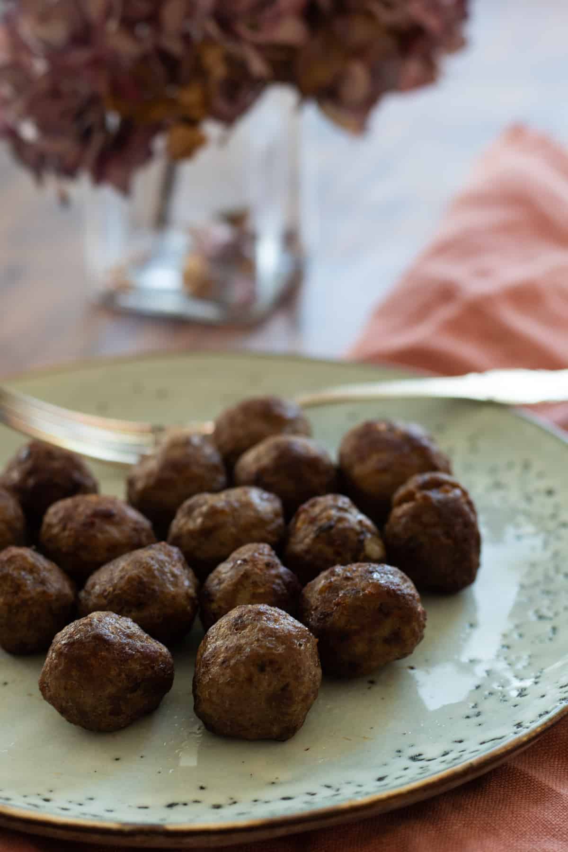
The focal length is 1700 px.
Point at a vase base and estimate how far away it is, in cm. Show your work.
Position in the image: (203, 281)
Edge pixels: (97, 289), (300, 276)
Span in the image = √((300 − 97)² + (289 − 276)²) = 203 px
Physical span ≈ 7.8 cm
Distance = focal length × physical span / span in the image = 1700 × 7.8 / 203 = 65.3 cm
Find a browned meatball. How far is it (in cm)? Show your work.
Position in the image: (105, 672)
Edge pixels: (39, 677), (172, 667)
Span in the image = √((172 − 39)² + (677 − 667)²) = 133 px
Physical span ≈ 3.4 cm
Distance = focal length × physical span / span in the image = 1700 × 3.4 / 133 = 43.5 cm
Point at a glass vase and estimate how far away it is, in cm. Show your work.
Position in the image: (205, 225)
Edge pixels: (103, 303), (297, 152)
Span in the image = √((297 − 103)² + (303 − 152)²) = 246 px
Physical span ≈ 9.3 cm
Distance = focal length × physical span / span in the image = 1700 × 9.3 / 246 = 64.3 cm
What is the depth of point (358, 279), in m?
0.690
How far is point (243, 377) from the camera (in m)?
0.575
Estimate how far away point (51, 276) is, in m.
0.698
